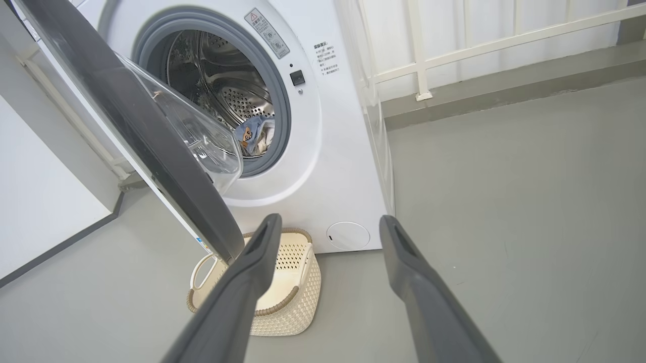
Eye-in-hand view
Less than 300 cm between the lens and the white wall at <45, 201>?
yes

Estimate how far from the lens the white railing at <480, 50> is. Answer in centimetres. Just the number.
99.0

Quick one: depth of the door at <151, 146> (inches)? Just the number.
8.1

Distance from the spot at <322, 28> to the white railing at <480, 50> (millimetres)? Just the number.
964

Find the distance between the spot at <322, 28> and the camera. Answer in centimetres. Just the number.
35.2

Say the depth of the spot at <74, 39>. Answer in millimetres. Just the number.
188

